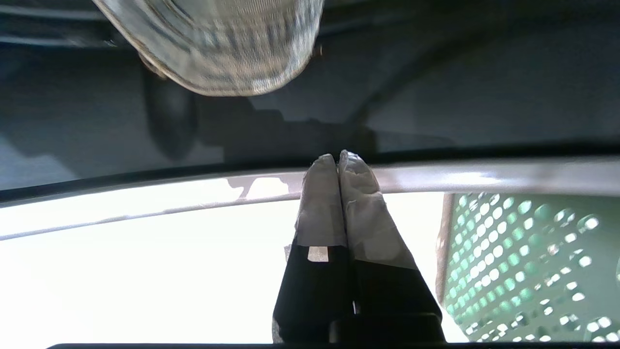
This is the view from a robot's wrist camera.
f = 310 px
(1) Please identify which of point 18,246 and point 550,203 is nearest the camera. Answer in a sentence.
Solution: Point 550,203 is in front.
(2) Give the depth of point 85,268 relative to the camera. A rough figure will do. Answer in a sentence.
Solution: I'd say 505 mm.
(3) Pick the nearer of point 247,323 and point 537,317. Tell me briefly.
Solution: Point 537,317, I think.
